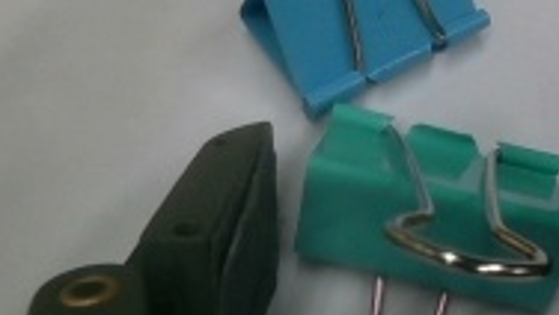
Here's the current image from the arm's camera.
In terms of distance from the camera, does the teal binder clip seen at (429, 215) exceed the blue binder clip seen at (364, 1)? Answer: Nope
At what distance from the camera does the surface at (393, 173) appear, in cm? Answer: 8
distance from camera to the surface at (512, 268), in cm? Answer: 8
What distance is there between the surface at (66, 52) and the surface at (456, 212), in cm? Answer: 8
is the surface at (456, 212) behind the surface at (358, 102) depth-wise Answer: Nope
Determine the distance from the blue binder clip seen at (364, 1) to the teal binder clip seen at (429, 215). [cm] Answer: 5
